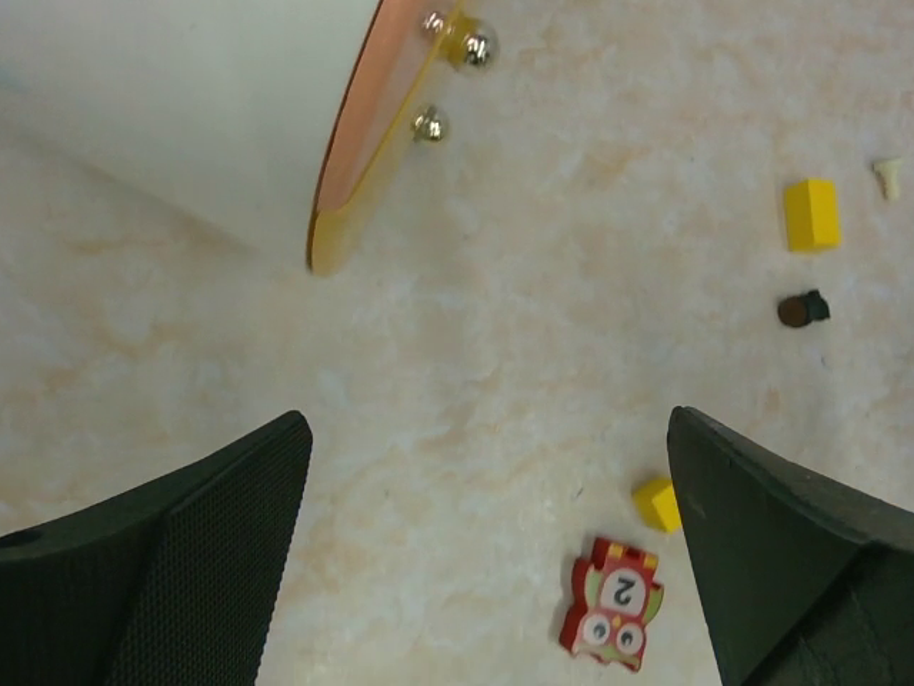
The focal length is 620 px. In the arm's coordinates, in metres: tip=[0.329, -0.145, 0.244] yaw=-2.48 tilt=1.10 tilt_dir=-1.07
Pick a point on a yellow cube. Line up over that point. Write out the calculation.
Yellow cube: at (813, 215)
Spot straight below the gripper: (375, 452)
Gap right in the picture ≈ 0.305 m
Gap up in the picture ≈ 0.172 m
Picture right, in the arm's axes = (cos(yaw), sin(yaw)) = (cos(-2.48), sin(-2.48)) = (-0.789, -0.614)
Picture up, in the arm's axes = (-sin(yaw), cos(yaw)) = (0.614, -0.789)
Move = gap right · picture right + gap up · picture up = 0.305 · (-0.789, -0.614) + 0.172 · (0.614, -0.789) = (-0.135, -0.323) m
Goal = tip + move = (0.329, -0.145) + (-0.135, -0.323) = (0.194, -0.468) m
Distance to move = √((-0.135)² + (-0.323)²) = 0.350 m
Lined up already (within 0.02 m)? 0.350 ≥ 0.02, so no
